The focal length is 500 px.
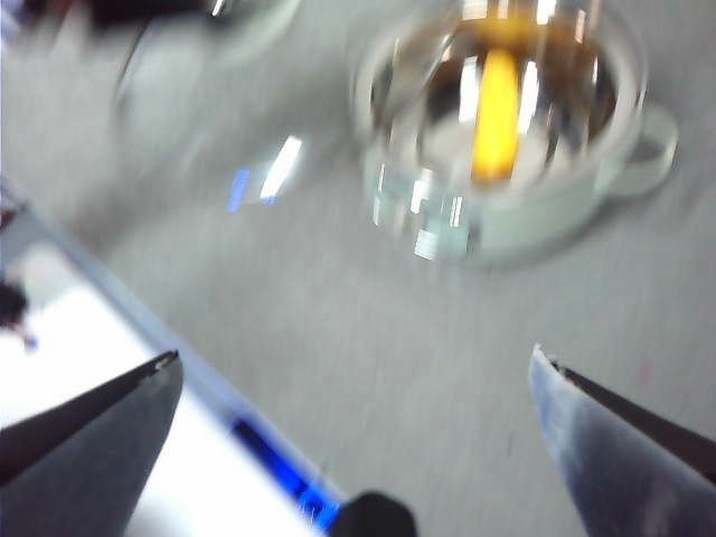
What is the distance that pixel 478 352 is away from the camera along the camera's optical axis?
0.465 m

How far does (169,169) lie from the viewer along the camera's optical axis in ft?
1.978

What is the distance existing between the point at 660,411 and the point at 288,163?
1.452 ft

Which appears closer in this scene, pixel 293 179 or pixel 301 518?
pixel 301 518

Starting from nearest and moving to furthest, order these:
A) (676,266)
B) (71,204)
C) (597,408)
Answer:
1. (597,408)
2. (676,266)
3. (71,204)

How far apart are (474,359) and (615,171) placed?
19.8cm

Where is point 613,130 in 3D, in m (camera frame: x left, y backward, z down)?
(-0.188, -0.387, -0.104)

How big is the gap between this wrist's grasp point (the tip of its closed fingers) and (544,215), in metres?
0.311

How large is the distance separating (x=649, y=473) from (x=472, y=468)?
1.194ft

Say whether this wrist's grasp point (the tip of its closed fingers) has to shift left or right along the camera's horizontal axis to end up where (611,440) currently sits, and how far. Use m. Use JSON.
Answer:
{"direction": "right", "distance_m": 0.048}

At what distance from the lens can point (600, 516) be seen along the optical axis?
0.104 meters

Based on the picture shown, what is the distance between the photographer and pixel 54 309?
546 mm

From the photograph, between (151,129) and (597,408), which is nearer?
(597,408)

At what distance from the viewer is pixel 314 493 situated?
17.15 inches

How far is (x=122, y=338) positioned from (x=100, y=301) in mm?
55

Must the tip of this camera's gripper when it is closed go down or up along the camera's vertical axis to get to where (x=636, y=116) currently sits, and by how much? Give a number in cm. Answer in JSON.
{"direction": "up", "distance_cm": 13.9}

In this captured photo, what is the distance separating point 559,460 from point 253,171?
0.523 meters

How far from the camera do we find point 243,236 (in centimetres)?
55.2

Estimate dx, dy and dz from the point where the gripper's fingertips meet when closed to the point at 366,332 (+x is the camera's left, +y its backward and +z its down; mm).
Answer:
(0, -355, 38)

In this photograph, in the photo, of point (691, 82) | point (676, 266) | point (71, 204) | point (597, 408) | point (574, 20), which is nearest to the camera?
point (597, 408)

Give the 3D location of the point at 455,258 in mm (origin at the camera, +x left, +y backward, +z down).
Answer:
(-90, -507, -8)

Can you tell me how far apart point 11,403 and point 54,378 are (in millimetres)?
48

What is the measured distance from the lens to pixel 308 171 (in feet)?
1.885

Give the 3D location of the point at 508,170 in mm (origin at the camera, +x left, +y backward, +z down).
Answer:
(-131, -466, -89)

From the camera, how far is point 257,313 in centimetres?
51.3

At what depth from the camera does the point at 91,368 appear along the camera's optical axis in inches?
20.16

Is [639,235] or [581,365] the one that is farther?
[639,235]
